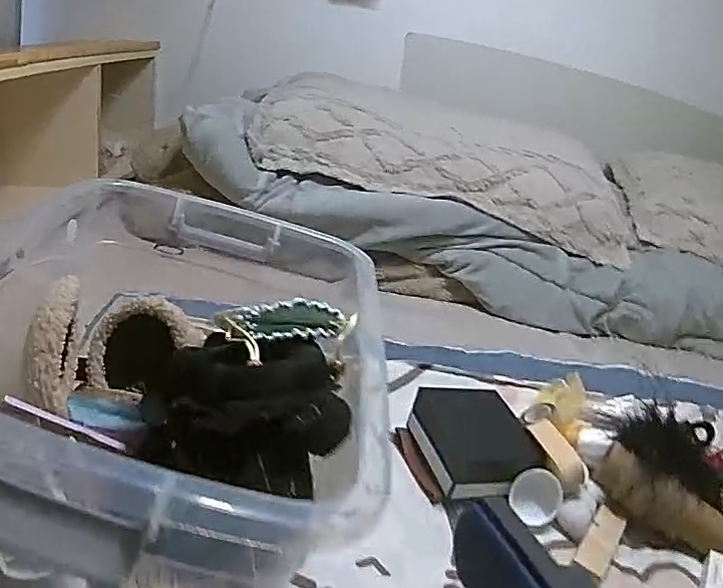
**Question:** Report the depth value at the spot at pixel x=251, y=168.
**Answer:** I'd say 94.7 centimetres.

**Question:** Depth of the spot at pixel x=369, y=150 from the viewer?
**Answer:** Close to 100.6 centimetres.

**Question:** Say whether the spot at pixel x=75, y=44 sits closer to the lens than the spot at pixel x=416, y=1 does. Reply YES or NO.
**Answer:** YES

